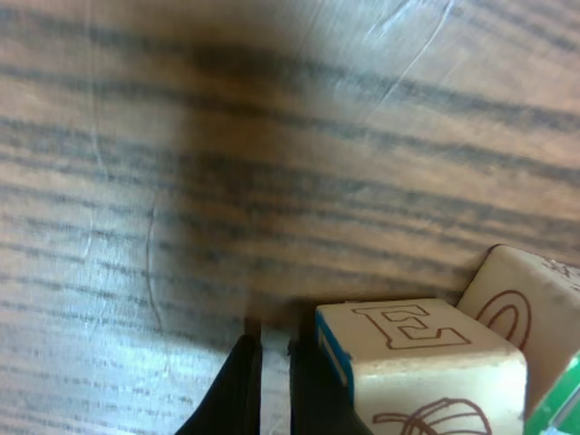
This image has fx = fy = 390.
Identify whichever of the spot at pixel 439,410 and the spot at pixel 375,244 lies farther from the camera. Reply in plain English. The spot at pixel 375,244 sits farther back.
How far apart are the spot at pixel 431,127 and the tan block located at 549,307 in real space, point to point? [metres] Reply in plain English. The distance is about 0.041 m.
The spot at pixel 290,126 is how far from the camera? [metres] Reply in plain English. The camera is 0.080 m from the spot at pixel 290,126.
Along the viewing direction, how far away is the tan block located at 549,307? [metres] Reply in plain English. It's 0.076 m away.
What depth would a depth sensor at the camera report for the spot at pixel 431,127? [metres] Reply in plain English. About 0.082 m.
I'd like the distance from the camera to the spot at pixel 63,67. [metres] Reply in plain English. The depth is 0.072 m.
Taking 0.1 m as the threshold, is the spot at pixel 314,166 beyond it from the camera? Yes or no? no
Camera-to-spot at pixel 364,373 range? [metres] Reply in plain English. Maybe 0.064 m.
